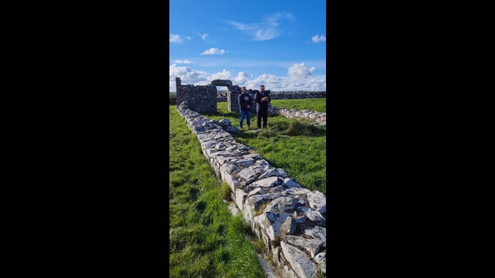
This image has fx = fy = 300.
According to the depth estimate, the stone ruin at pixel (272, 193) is 4.8 m from the camera.
